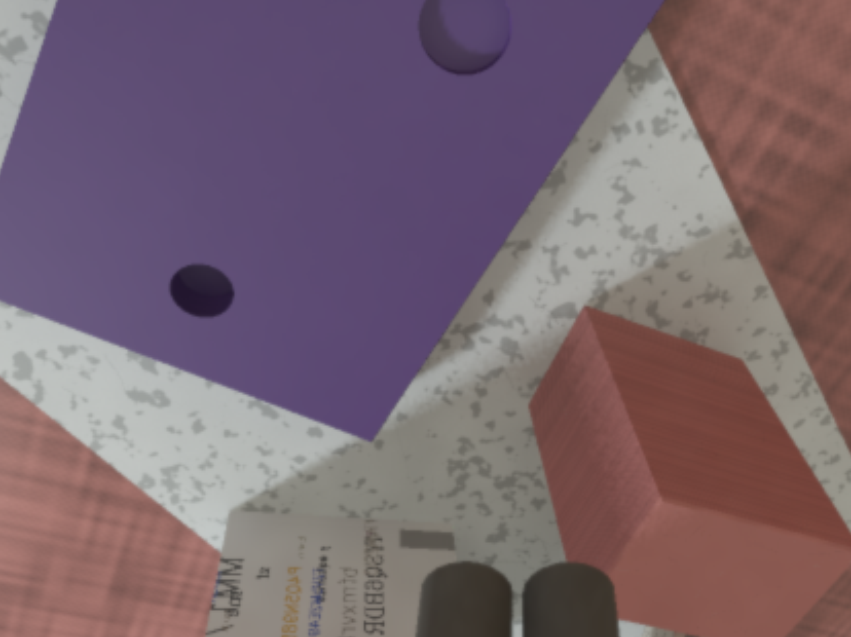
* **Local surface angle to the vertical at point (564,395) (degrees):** 0°
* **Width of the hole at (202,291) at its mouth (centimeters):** 1.6 centimetres
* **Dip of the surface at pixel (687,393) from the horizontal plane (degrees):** 90°
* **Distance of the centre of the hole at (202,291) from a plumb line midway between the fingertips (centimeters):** 7.7 centimetres
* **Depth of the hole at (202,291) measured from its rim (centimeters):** 1.2 centimetres
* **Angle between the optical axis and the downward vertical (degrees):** 31°
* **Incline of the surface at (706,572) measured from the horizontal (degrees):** 0°
